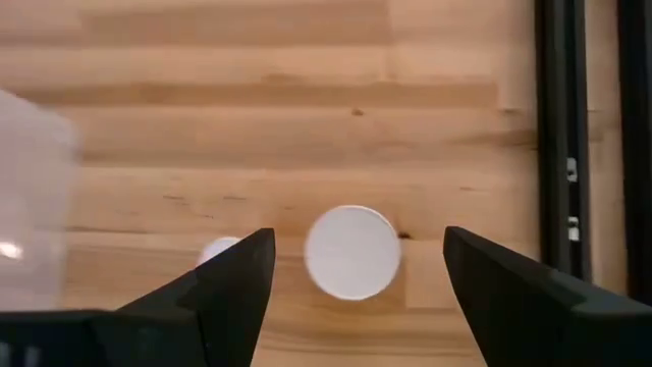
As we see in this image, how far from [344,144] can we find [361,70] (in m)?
0.053

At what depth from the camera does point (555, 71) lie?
207mm

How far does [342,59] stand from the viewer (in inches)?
9.12

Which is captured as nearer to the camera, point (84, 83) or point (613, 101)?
point (613, 101)

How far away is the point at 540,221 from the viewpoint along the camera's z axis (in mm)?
219

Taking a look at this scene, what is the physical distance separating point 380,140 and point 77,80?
0.225 metres

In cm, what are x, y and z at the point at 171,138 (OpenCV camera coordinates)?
(-11.5, -3.1, 23.4)

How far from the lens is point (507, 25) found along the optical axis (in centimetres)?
22.8

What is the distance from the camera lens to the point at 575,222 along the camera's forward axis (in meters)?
0.202

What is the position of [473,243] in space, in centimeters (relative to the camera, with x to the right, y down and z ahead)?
(3.8, 1.7, 9.0)

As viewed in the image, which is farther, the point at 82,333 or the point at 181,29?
the point at 181,29

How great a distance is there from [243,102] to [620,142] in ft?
0.820

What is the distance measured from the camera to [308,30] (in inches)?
9.21

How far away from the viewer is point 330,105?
0.755ft

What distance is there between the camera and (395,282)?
22.1 centimetres

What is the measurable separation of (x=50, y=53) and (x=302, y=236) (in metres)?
0.229

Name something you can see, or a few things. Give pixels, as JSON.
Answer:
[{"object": "round white cap", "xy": [352, 252]}]
